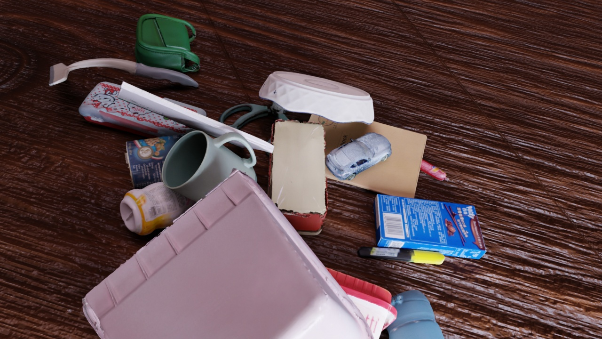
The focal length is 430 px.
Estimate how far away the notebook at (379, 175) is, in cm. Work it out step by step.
Edges: (308, 121), (424, 146)
Physical span ≈ 20.4 cm
Apparent span = sqrt((424 - 308)^2 + (146 - 121)^2) = 119 px
Depth = focal length * physical span / apparent span = 430 * 20.4 / 119 = 73.7 cm
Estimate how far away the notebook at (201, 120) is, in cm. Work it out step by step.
Edges: (120, 89), (272, 152)
Physical span ≈ 23.7 cm
Apparent span = sqrt((272 - 120)^2 + (152 - 89)^2) = 165 px
Depth = focal length * physical span / apparent span = 430 * 23.7 / 165 = 61.8 cm
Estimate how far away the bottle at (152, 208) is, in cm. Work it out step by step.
Edges: (127, 228), (194, 201)
Physical span ≈ 9.9 cm
Apparent span = sqrt((194 - 127)^2 + (228 - 201)^2) = 72 px
Depth = focal length * physical span / apparent span = 430 * 9.9 / 72 = 59.1 cm
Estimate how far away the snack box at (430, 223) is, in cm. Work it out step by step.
Edges: (375, 220), (481, 233)
Physical span ≈ 16.2 cm
Apparent span = sqrt((481 - 375)^2 + (233 - 220)^2) = 107 px
Depth = focal length * physical span / apparent span = 430 * 16.2 / 107 = 65.1 cm
